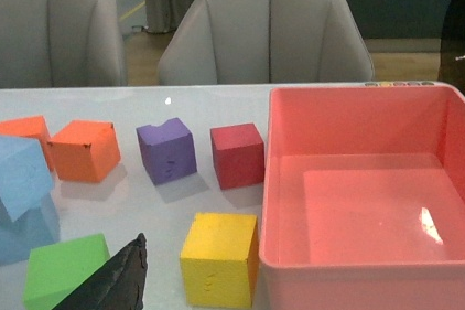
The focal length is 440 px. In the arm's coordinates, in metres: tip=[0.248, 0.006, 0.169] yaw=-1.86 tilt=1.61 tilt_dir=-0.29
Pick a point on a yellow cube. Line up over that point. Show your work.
Yellow cube: pixel (219, 258)
Spot straight below the gripper: below the picture
Offset right in the picture ≈ -0.061 m
Offset up in the picture ≈ 0.210 m
Picture right, in the arm's axes = (cos(yaw), sin(yaw)) = (cos(-1.86), sin(-1.86)) = (-0.285, -0.958)
Picture up, in the arm's axes = (-sin(yaw), cos(yaw)) = (0.958, -0.285)
Move = offset right · picture right + offset up · picture up = -0.061 · (-0.285, -0.958) + 0.210 · (0.958, -0.285) = (0.219, -0.001) m
Target = tip + move = (0.248, 0.006) + (0.219, -0.001) = (0.467, 0.005) m
Distance to move = √(0.219² + (-0.001)²) = 0.219 m
Lined up before moving (within 0.02 m)? 0.219 ≥ 0.02, so no
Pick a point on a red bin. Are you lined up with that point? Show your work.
Red bin: pixel (407, 301)
Spot straight below the gripper: below the picture
Offset right in the picture ≈ 0.086 m
Offset up in the picture ≈ 0.161 m
Picture right, in the arm's axes = (cos(yaw), sin(yaw)) = (cos(-1.86), sin(-1.86)) = (-0.285, -0.958)
Picture up, in the arm's axes = (-sin(yaw), cos(yaw)) = (0.958, -0.285)
Move = offset right · picture right + offset up · picture up = 0.086 · (-0.285, -0.958) + 0.161 · (0.958, -0.285) = (0.130, -0.128) m
Target = tip + move = (0.248, 0.006) + (0.130, -0.128) = (0.378, -0.122) m
Distance to move = √(0.130² + (-0.128)²) = 0.182 m
Lined up (within 0.02 m)? 0.182 ≥ 0.02, so no
